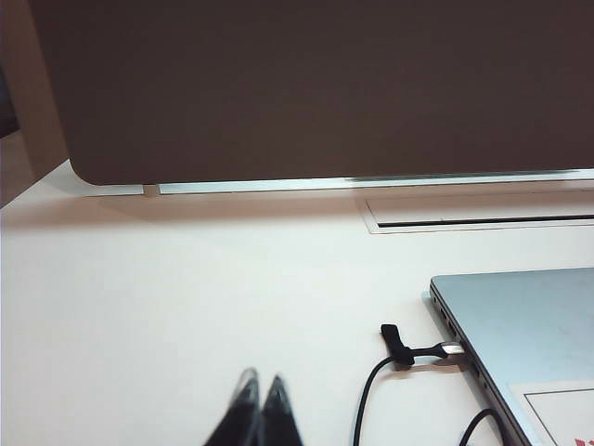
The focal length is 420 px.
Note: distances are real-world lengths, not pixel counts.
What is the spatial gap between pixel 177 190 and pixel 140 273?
225 millimetres

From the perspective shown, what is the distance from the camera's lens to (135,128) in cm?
57.7

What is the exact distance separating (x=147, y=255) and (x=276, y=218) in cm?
16.8

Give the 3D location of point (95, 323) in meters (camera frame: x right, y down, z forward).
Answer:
(-0.183, 0.087, 0.371)

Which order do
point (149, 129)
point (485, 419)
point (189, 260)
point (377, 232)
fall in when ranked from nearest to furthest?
point (485, 419)
point (189, 260)
point (377, 232)
point (149, 129)

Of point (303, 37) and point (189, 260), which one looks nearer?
point (189, 260)

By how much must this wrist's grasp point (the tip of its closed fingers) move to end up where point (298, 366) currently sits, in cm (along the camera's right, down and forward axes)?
(0.4, 7.1, 22.7)

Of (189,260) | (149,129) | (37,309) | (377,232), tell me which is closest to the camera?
(37,309)

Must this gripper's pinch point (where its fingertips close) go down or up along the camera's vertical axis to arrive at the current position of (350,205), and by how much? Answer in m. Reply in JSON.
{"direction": "up", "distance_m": 0.064}

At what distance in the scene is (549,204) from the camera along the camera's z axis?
1.933 ft

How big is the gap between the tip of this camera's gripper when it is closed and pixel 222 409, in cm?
21.8

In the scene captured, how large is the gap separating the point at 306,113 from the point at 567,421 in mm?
453

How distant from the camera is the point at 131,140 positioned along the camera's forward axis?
585 millimetres

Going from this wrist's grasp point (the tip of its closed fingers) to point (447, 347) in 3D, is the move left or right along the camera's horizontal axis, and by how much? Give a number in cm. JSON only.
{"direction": "right", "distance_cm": 11.7}

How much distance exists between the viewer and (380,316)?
0.374 meters

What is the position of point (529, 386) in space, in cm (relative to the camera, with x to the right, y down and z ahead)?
(14.7, 10.6, 27.6)

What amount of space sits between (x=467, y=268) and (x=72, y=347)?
377mm

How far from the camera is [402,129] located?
0.603 meters

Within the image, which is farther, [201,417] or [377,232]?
[377,232]

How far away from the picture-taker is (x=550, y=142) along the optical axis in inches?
24.81

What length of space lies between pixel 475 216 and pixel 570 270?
0.556 feet

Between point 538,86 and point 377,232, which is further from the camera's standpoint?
point 538,86

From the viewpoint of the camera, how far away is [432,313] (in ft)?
1.239

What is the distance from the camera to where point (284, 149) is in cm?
60.5

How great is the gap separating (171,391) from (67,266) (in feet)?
0.777

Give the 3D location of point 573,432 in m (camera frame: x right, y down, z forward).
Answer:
(0.157, 0.122, 0.245)

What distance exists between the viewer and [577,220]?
1.788ft
